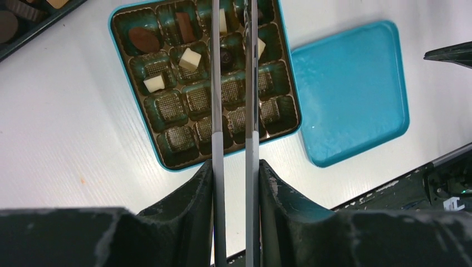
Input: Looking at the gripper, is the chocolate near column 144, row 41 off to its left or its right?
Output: left
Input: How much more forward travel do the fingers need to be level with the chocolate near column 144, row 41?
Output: The chocolate near column 144, row 41: 0.172 metres.
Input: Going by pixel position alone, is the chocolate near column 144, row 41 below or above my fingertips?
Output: In the picture, the chocolate near column 144, row 41 is above the fingertips.
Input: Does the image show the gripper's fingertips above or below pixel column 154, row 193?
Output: In the image, the gripper's fingertips are above pixel column 154, row 193.
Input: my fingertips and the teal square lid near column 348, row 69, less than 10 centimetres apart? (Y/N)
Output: N
